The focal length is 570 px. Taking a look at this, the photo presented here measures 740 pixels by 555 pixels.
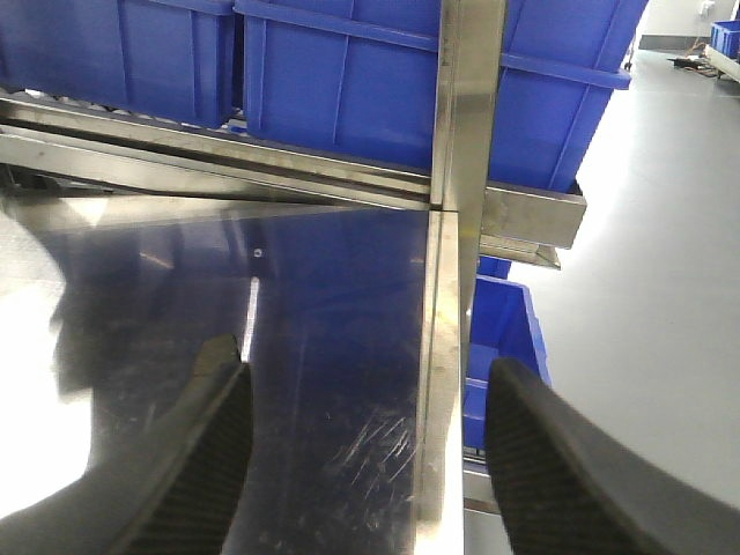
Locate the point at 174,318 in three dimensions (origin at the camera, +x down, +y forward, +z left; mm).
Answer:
(53, 511, 174)

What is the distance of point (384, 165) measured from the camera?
0.74 m

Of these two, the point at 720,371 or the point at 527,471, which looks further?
the point at 720,371

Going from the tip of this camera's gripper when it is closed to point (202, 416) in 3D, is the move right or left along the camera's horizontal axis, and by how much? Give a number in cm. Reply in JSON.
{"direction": "left", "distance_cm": 2.7}

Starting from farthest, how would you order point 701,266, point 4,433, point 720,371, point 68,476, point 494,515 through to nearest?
point 701,266
point 720,371
point 494,515
point 4,433
point 68,476

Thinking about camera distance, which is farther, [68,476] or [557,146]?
[557,146]

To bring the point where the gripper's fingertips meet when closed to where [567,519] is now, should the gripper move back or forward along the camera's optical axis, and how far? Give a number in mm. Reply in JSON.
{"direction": "back", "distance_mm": 41}

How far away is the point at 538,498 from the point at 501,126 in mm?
692

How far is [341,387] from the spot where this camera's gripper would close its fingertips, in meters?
0.33

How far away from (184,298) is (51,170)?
1.119 feet

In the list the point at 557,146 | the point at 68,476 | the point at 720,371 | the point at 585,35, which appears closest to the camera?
the point at 68,476

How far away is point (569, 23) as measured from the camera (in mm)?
666

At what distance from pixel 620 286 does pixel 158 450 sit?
196.8 cm

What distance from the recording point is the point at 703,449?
1321 millimetres

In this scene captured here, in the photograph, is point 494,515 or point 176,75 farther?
point 494,515

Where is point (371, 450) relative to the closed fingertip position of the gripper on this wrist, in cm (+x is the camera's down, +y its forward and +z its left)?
(9.9, 26.7, -0.1)

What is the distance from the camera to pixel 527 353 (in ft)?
3.78

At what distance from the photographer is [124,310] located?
52.0 cm

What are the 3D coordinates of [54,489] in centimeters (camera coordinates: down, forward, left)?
(14.5, 36.1, 19.7)

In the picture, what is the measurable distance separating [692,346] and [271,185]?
1407 millimetres

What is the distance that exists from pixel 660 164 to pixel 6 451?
113.10 inches

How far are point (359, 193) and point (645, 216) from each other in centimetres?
188.5

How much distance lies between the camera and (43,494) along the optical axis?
358mm

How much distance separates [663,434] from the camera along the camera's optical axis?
4.454 feet

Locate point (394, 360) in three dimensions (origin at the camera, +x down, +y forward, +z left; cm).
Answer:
(8.2, 46.5, -2.0)

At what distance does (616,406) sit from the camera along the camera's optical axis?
1.43 metres

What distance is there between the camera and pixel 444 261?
59.5cm
